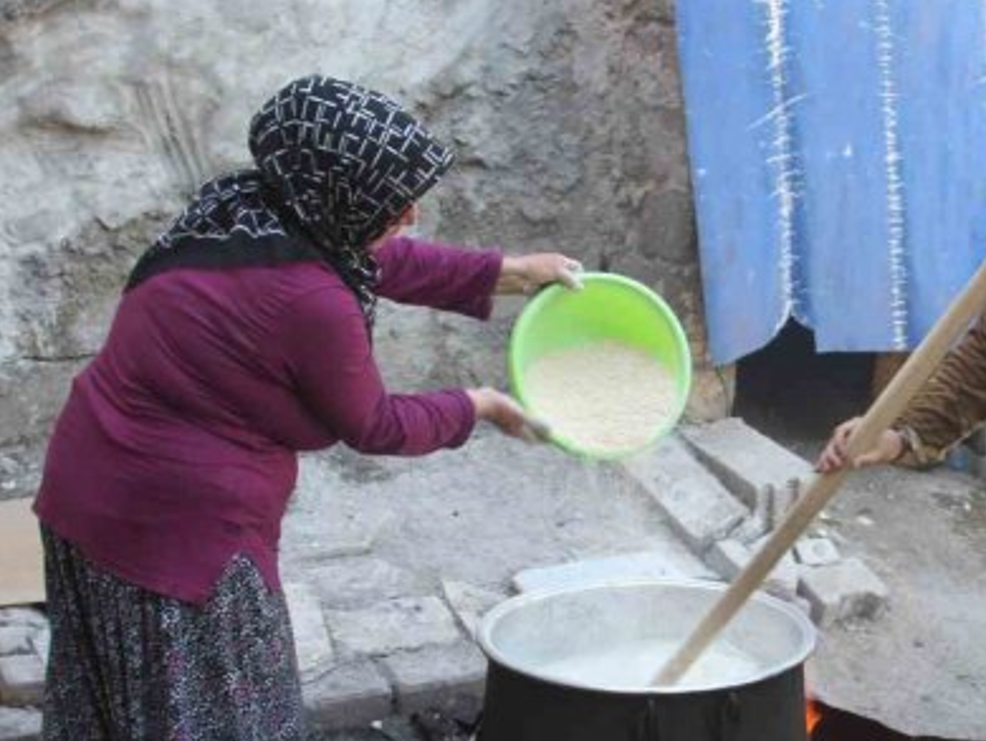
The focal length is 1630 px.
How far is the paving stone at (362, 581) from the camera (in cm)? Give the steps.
Edge pixels: (288, 588), (405, 569)
True size: about 36.4 cm
Apparent size = sqrt((405 - 288)^2 + (588 - 569)^2) = 119 px
Distance = focal length * true size / apparent size = 1630 * 36.4 / 119 = 498.6 cm
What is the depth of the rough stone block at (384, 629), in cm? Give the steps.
Edge pixels: (330, 639), (453, 616)
True size: about 36.0 cm
Apparent size = sqrt((453 - 330)^2 + (639 - 616)^2) = 125 px
Distance = focal length * true size / apparent size = 1630 * 36.0 / 125 = 469.4 cm
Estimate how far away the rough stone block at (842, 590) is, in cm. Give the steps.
Edge pixels: (797, 590), (887, 590)
True size: about 30.3 cm
Apparent size = 887 - 797 = 90 px
Distance = focal length * true size / apparent size = 1630 * 30.3 / 90 = 548.8 cm
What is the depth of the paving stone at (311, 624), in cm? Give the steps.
Edge pixels: (292, 582), (310, 679)
True size: about 27.9 cm
Apparent size = sqrt((310 - 292)^2 + (679 - 582)^2) = 99 px
Distance = focal length * true size / apparent size = 1630 * 27.9 / 99 = 459.4 cm
